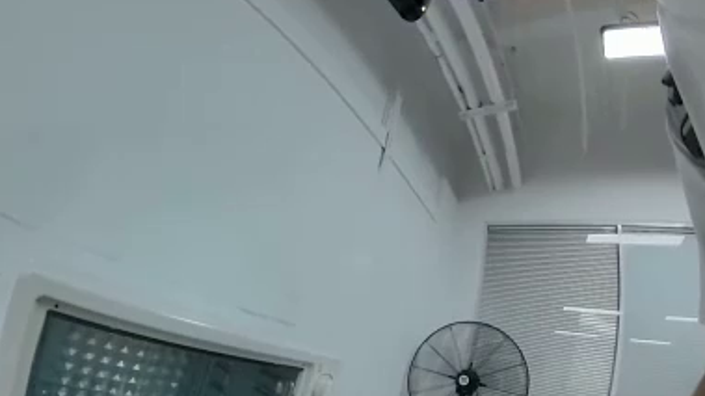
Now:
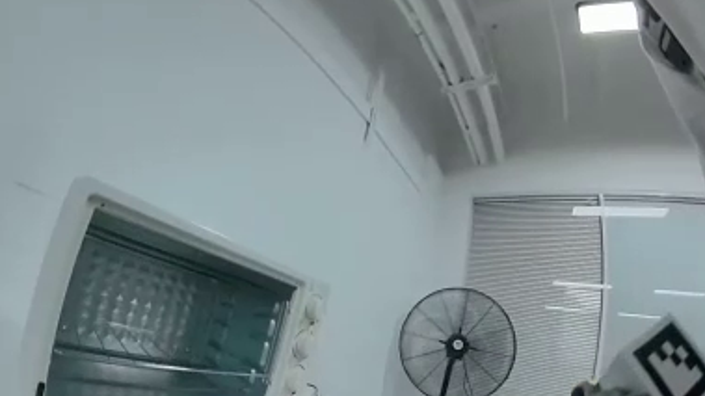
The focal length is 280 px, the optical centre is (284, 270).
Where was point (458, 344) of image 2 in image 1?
[465, 380]
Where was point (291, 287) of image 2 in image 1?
[296, 368]
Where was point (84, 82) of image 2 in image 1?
[78, 106]
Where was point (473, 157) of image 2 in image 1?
[488, 182]
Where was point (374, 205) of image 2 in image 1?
[387, 235]
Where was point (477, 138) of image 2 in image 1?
[493, 164]
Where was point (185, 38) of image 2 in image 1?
[190, 57]
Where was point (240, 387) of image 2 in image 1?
out of view
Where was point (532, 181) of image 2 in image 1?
[549, 209]
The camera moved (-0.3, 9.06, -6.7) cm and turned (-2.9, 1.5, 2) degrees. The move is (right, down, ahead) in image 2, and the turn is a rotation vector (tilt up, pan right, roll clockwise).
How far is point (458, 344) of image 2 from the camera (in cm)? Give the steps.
In image 1: (465, 380)
Lens distortion: too large to triangulate
Depth by eye: about 165.6 cm
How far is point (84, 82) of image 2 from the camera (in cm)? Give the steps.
In image 1: (78, 106)
Lens distortion: too large to triangulate
Depth by eye: about 58.9 cm
